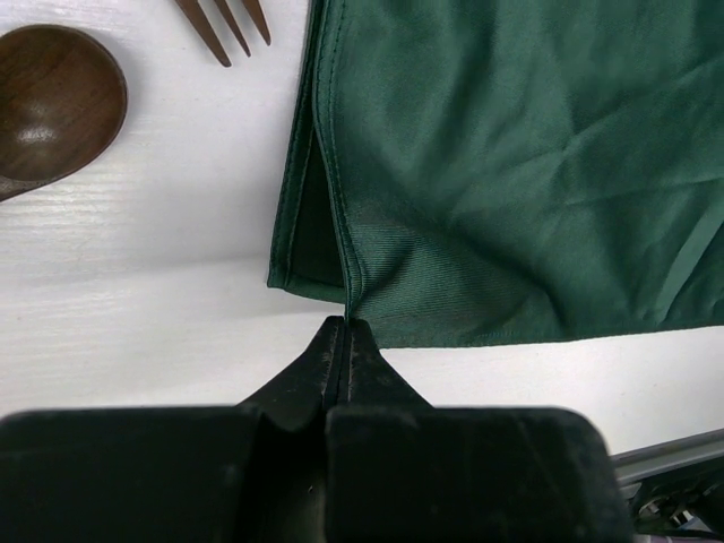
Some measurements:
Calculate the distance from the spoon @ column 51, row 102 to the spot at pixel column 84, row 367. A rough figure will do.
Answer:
Around 10cm
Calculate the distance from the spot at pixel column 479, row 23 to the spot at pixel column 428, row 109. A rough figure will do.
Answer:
Around 3cm
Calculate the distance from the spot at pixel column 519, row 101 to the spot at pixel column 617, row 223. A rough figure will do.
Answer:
Around 9cm
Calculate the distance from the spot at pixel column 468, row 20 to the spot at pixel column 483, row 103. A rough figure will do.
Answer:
Around 3cm
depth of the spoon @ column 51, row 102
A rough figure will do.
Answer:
Around 11cm
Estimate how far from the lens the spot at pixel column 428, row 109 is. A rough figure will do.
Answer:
Around 16cm
